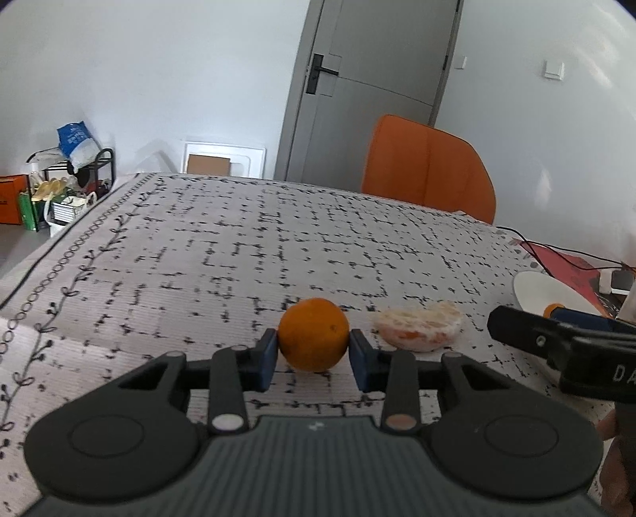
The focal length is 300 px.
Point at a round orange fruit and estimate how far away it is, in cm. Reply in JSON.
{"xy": [313, 334], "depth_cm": 13.8}
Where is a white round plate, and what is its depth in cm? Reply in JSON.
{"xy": [545, 288], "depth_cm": 28.2}
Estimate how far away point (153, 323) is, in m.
0.171
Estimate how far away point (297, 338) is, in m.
0.138
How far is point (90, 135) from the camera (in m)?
1.258
